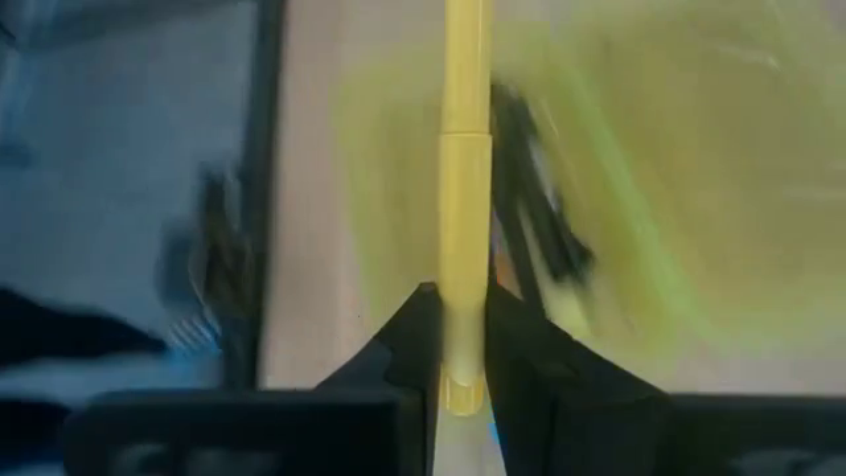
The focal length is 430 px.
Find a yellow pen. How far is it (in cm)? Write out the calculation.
Location: (463, 172)
Edge pixels: (438, 207), (489, 208)
Span in the image = √((489 − 438)² + (208 − 207)²) = 51 px
Physical span ≈ 1.1 cm
Depth = focal length × physical span ÷ span in the image = 430 × 1.1 ÷ 51 = 9.3 cm
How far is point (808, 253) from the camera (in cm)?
21.5
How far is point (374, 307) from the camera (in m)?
0.251
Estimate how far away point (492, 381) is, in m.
0.094
